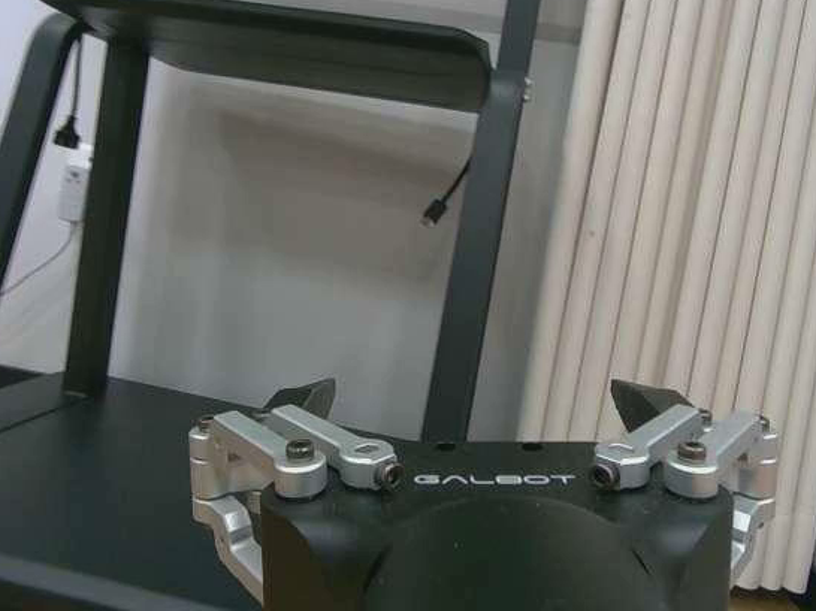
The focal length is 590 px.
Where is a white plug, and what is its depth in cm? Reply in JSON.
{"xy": [75, 177], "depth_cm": 87.8}
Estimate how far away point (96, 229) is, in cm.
78.7
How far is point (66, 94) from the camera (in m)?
0.904
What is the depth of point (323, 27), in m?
0.568
